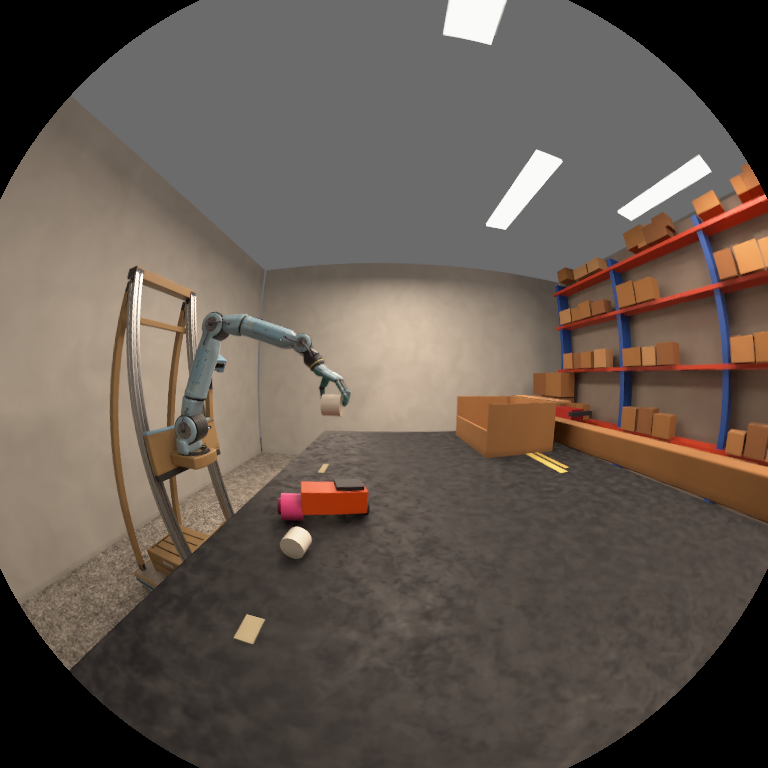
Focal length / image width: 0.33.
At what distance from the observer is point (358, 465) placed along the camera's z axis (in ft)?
4.30

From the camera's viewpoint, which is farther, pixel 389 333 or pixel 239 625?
pixel 389 333

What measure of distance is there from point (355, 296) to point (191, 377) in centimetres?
333.6

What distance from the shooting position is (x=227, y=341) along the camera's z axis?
2902mm

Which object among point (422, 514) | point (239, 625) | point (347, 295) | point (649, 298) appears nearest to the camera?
point (239, 625)

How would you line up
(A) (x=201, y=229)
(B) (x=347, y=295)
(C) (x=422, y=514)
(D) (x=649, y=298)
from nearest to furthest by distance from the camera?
1. (C) (x=422, y=514)
2. (D) (x=649, y=298)
3. (A) (x=201, y=229)
4. (B) (x=347, y=295)

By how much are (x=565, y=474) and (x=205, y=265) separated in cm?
365.3

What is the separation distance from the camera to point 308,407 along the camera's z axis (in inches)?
152.39

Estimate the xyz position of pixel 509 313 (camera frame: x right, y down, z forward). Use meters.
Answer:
(2.107, -1.184, 3.852)

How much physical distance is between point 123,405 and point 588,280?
4.82m

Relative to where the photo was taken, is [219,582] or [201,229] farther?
[201,229]

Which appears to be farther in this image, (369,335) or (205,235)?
(369,335)

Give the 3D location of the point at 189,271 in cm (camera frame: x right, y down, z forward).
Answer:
(-203.9, -117.9, 196.9)

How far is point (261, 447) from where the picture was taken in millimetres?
4146

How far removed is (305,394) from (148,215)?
3.23m

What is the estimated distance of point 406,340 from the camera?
3855mm

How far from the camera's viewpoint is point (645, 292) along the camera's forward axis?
53.89 inches

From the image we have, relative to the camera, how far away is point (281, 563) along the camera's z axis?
498 mm

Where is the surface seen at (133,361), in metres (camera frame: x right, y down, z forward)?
(-0.981, -0.088, 0.662)

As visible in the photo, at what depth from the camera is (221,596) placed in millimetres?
334

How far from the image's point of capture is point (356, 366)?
386.0cm

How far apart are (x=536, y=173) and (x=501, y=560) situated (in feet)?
8.75

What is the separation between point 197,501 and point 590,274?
509.9 cm
